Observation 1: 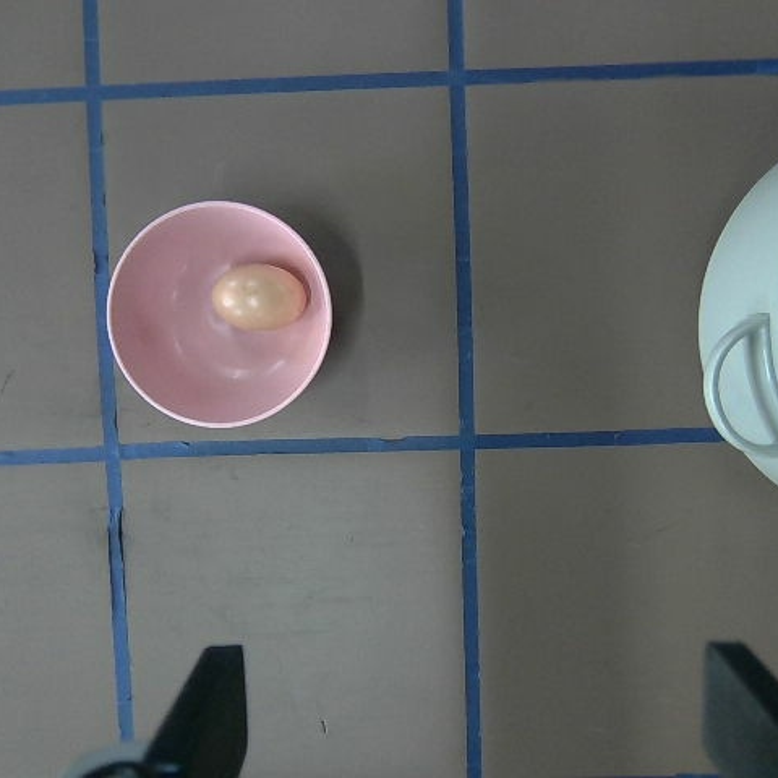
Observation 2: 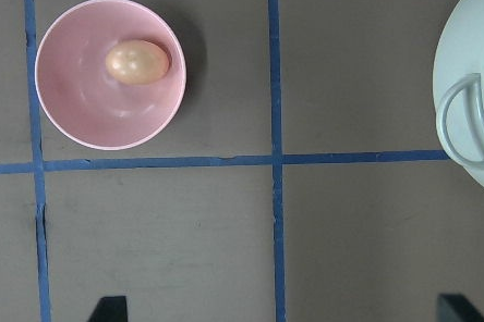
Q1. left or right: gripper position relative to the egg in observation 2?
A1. Right.

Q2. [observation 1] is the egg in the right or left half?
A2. Left.

